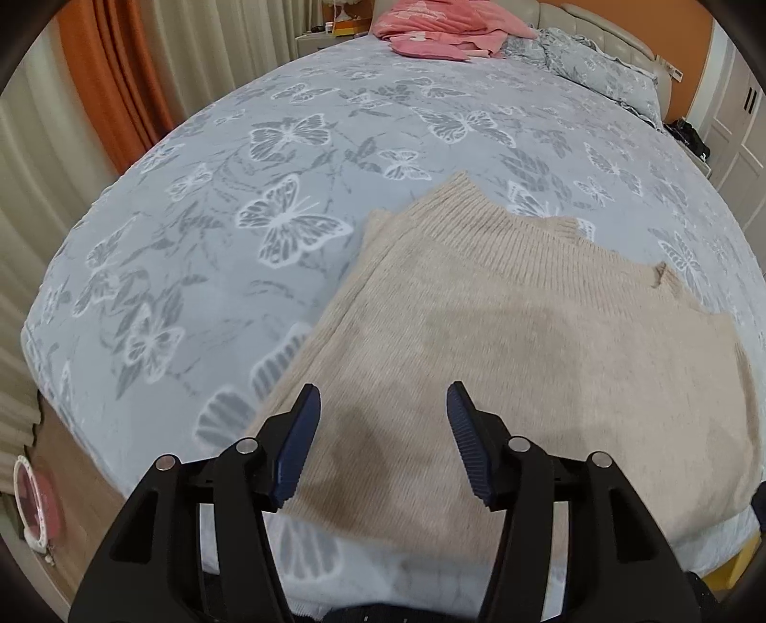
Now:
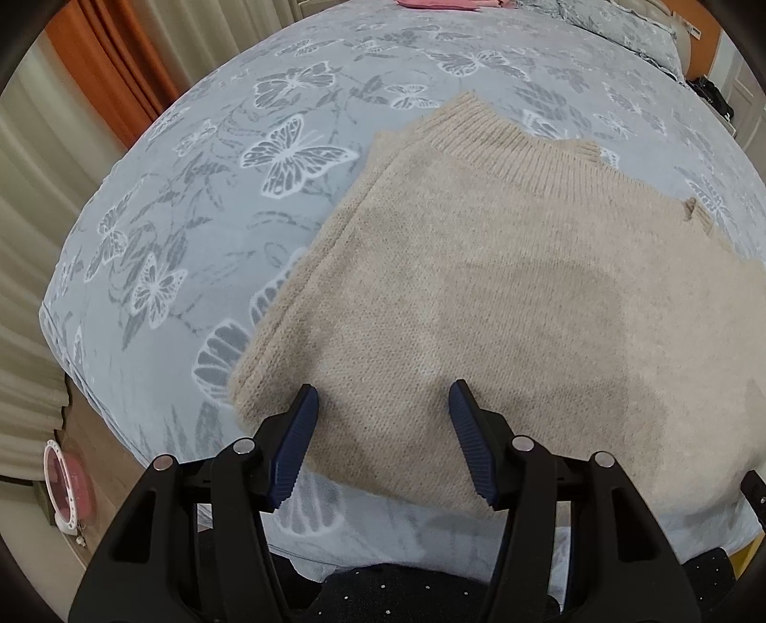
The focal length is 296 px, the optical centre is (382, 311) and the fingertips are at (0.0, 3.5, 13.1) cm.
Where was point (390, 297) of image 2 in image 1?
[384, 382]
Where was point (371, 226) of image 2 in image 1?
[368, 317]
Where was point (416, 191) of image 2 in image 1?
[410, 282]
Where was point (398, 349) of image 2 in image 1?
[390, 429]
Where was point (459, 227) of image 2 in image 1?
[446, 317]
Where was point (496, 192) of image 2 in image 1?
[482, 281]
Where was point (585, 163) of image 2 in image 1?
[563, 241]
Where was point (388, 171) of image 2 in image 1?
[385, 262]
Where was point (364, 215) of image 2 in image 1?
[361, 305]
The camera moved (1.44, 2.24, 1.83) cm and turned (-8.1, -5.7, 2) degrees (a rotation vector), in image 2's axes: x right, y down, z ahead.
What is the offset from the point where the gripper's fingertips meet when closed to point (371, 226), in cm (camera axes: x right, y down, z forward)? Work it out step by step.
Same point in image 1: (368, 317)
Lens distortion: small
Corrected for the turn = (368, 317) rotated by (8.1, 5.7, -2) degrees = (397, 275)
Disparity in y = 275 - 226 = 49 px
Pixels from centre = 275 - 311 = -36 px
Depth = (focal length * move down - pixels from centre * move ahead) / disparity = (296 * 2.24 - (-36) * 1.83) / 49 = (663.04 - (-65.88)) / 49 = 728.92 / 49 = 14.9 cm
Right of the camera = (x - centre x) * depth / focal length = (371 - 382) * 14.9 / 296 = -0.6 cm
Down from the camera = (y - centre y) * depth / focal length = (226 - 311) * 14.9 / 296 = -4.3 cm
Offset = (right, down, depth) - fingertips = (-0.6, -4.3, 14.9) - (0.0, 3.5, 13.1) = (-0.6, -7.8, 1.8) cm
Between the fingers? no
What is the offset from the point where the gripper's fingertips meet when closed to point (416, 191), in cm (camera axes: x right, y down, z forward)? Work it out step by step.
Same point in image 1: (410, 282)
Lens distortion: too large to triangulate
Depth ~ 15.2 cm
Right of the camera ~ 1.9 cm
Down from the camera ~ -6.6 cm
Offset = (right, down, depth) - fingertips = (1.9, -6.6, 15.2) - (0.0, 3.5, 13.1) = (1.9, -10.1, 2.1) cm
Between the fingers? no
